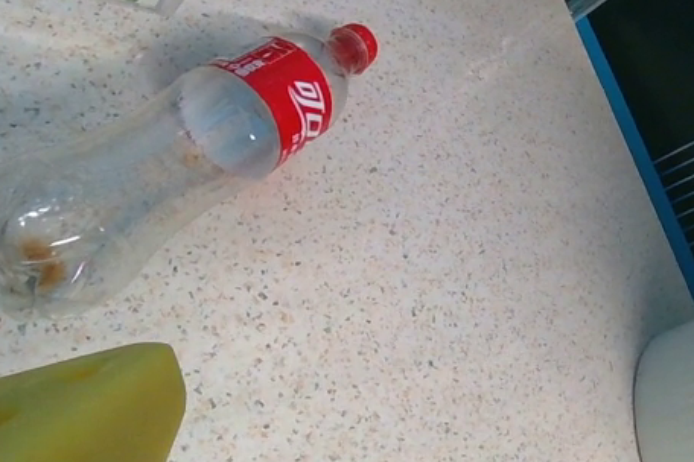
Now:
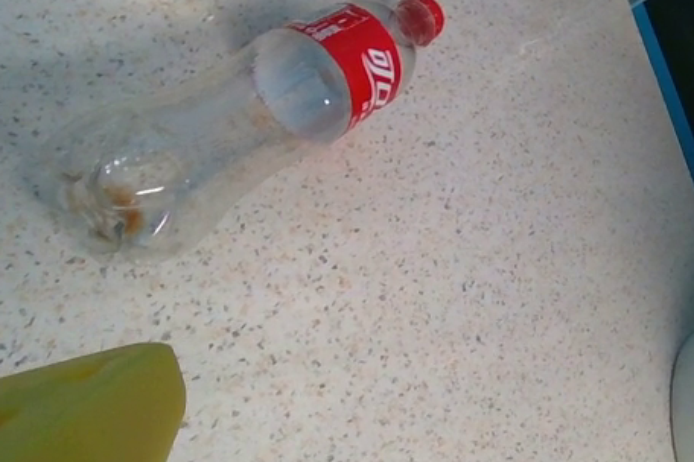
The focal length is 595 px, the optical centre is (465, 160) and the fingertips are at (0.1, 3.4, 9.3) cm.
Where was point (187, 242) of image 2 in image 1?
[113, 290]
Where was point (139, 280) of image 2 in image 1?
[62, 334]
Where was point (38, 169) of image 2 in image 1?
out of view
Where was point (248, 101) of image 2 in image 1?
[174, 140]
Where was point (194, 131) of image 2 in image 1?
[117, 175]
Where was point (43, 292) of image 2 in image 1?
out of view
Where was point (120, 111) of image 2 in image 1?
[31, 162]
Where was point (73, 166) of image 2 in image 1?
out of view
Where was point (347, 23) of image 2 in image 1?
[272, 57]
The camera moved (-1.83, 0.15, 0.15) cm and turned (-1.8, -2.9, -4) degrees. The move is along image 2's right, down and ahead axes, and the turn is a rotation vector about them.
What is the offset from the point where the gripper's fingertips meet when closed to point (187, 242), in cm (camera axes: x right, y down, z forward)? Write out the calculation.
Same point in image 1: (113, 290)
Lens distortion: small
Without the rotation = (113, 290) rotated by (1.8, 2.9, 4) degrees = (147, 244)
Shift in x = 147 - 187 = -40 px
Pixels from centre = 147 - 465 = -318 px
Depth = (focal length * move right - pixels from centre * move ahead) / shift = (595 * (-1.83) - (-318) * 0.15) / (-40) = (-1088.85 - (-47.7)) / (-40) = -1041.15 / (-40) = 26.0 cm
Right of the camera: about -12.3 cm
Down from the camera: about 3.6 cm
From the fingertips = (right, down, depth) - fingertips = (-12.3, 3.6, 26.0) - (0.1, 3.4, 9.3) = (-12.4, 0.2, 16.7) cm
Is that point where the fingertips would close? no
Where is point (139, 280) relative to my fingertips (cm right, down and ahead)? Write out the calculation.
Same point in image 1: (62, 334)
Lens distortion: small
Without the rotation = (62, 334) rotated by (1.8, 2.9, 4) degrees = (97, 282)
Shift in x = 97 - 139 = -42 px
Pixels from centre = 97 - 465 = -368 px
Depth = (focal length * move right - pixels from centre * move ahead) / shift = (595 * (-1.83) - (-368) * 0.15) / (-42) = (-1088.85 - (-55.2)) / (-42) = -1033.65 / (-42) = 24.6 cm
Right of the camera: about -13.7 cm
Down from the camera: about 5.0 cm
From the fingertips = (right, down, depth) - fingertips = (-13.7, 5.0, 24.6) - (0.1, 3.4, 9.3) = (-13.8, 1.6, 15.3) cm
Is that point where the fingertips would close? no
